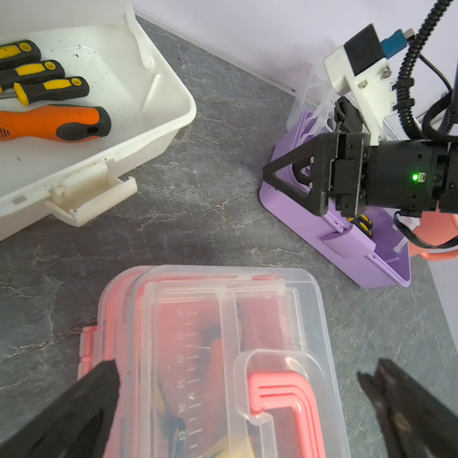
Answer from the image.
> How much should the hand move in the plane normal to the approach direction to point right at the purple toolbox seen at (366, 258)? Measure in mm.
Shift 183 millimeters to the right and 116 millimeters down.
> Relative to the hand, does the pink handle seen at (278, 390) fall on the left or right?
It's right for the pink handle seen at (278, 390).
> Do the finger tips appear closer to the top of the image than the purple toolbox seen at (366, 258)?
No.
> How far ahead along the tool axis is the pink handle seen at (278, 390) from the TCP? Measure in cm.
3.9 centimeters ahead.
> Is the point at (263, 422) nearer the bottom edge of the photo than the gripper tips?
Yes.
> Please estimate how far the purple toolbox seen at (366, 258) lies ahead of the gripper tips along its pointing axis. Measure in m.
I'd say 0.251 meters.
